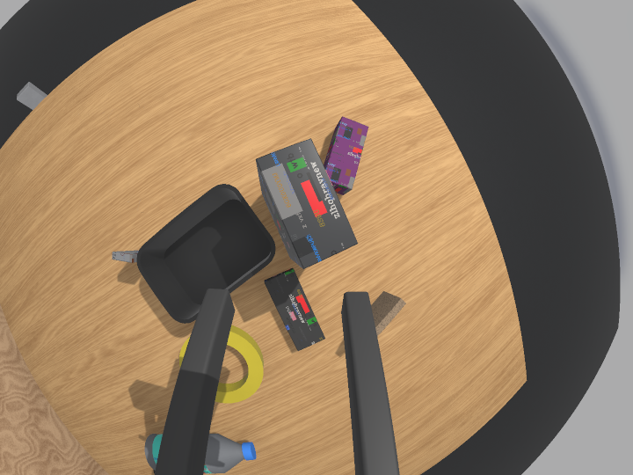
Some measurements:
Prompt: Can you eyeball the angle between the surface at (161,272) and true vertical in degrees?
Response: 0

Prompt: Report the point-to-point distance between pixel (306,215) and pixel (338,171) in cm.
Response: 13.3

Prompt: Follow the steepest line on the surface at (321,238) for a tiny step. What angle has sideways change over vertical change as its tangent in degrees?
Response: 90

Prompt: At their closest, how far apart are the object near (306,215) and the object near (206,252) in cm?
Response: 1.1

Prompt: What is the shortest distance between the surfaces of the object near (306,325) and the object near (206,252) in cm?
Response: 1.7

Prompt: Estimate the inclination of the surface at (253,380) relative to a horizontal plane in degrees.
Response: 0

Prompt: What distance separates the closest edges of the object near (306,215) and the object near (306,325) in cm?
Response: 1.3

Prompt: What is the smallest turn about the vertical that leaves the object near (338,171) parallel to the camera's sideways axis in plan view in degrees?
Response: 73

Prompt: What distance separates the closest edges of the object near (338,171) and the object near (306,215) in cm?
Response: 2.4

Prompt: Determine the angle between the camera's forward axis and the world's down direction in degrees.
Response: 10

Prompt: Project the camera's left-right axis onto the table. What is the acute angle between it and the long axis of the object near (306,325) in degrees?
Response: 67

